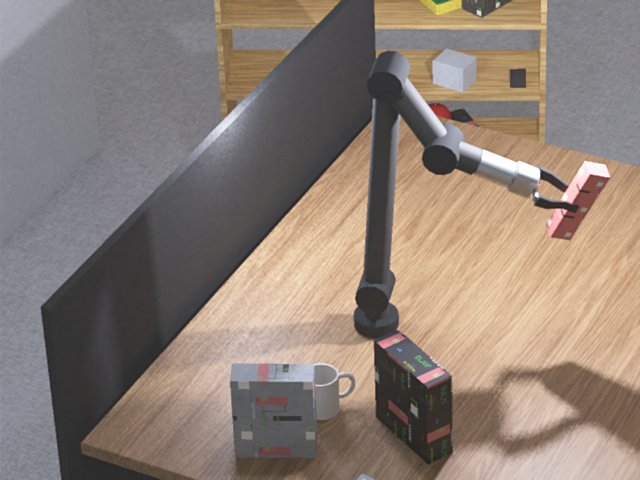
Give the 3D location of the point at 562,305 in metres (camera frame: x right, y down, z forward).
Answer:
(0.505, 0.136, 5.580)

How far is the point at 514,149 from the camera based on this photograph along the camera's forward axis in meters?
6.060

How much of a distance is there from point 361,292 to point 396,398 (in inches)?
13.15

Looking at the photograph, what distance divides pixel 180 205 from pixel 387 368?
600mm

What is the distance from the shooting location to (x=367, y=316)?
18.072ft

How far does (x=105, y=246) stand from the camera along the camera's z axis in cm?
524.9

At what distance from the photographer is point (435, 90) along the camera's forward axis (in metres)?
6.636

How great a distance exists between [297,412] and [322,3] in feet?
5.628

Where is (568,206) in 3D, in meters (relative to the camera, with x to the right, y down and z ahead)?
(0.485, -0.065, 5.231)

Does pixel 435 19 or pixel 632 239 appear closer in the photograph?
pixel 632 239

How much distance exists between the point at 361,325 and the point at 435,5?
127.5 cm

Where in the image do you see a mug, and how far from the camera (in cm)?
[329, 390], 526.6 cm

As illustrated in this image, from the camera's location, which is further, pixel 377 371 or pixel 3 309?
pixel 3 309

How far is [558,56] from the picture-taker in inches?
297.05

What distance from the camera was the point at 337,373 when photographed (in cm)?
528.4

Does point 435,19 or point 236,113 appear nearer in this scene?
point 236,113

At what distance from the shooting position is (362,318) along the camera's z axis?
18.079 feet

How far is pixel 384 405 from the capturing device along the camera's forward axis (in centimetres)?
525.3
